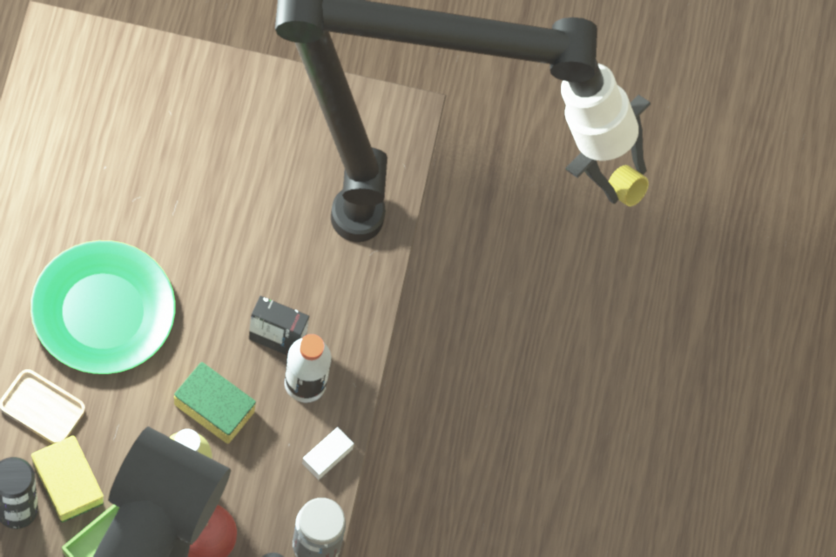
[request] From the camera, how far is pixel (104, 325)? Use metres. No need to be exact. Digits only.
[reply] 3.6
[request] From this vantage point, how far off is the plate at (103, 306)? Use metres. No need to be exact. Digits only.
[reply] 3.6
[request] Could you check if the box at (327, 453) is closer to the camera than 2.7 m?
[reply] No.
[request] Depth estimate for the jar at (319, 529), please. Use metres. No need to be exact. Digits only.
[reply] 3.4
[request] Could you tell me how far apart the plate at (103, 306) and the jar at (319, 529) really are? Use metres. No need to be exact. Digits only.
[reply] 0.4
